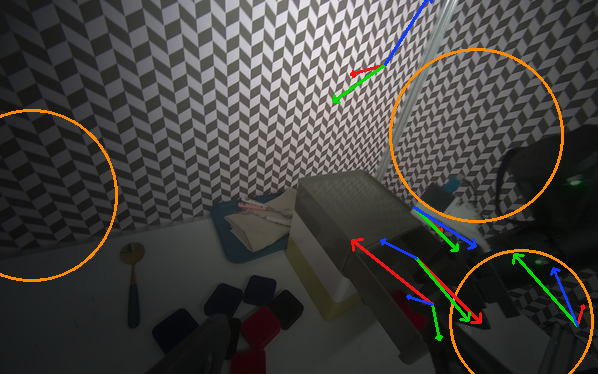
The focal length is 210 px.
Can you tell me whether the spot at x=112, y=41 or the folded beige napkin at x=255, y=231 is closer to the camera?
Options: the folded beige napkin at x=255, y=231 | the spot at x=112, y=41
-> the spot at x=112, y=41
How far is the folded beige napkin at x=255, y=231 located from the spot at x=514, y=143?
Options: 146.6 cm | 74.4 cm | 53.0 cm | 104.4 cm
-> 74.4 cm
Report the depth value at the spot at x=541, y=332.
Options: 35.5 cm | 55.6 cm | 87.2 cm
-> 55.6 cm
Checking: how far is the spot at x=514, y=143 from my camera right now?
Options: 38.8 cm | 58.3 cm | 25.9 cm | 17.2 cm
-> 58.3 cm
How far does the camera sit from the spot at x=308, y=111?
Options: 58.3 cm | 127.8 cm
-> 58.3 cm
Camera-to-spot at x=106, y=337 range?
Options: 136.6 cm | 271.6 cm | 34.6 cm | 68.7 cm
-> 34.6 cm
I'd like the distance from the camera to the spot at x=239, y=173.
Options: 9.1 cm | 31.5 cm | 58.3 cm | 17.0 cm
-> 58.3 cm
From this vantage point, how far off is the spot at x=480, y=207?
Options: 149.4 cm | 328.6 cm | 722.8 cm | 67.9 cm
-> 67.9 cm
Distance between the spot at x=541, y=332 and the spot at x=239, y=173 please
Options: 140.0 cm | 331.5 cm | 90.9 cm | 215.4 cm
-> 90.9 cm
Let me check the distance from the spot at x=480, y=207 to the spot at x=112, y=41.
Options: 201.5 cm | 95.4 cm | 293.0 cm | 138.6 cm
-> 95.4 cm
